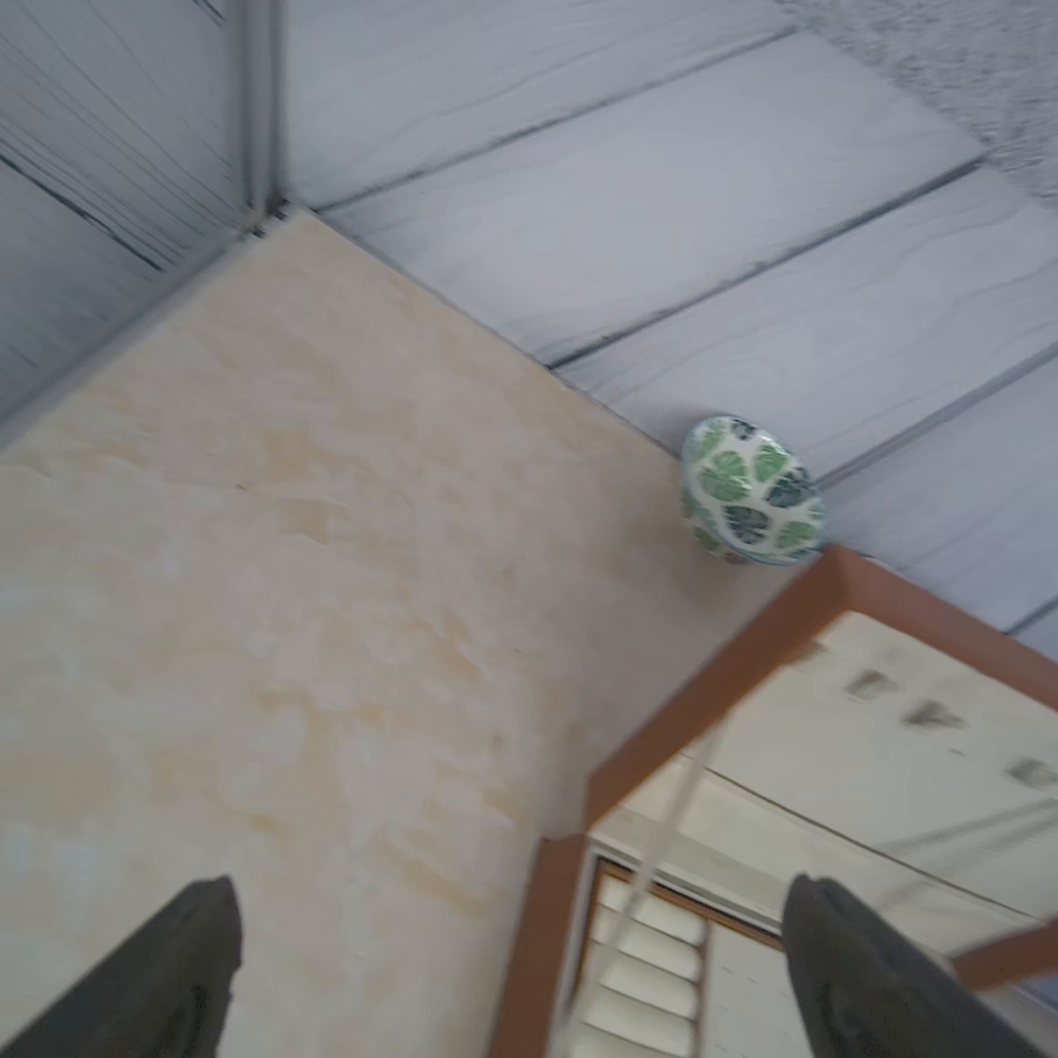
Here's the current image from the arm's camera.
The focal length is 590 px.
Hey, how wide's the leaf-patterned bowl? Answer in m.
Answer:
0.108 meters
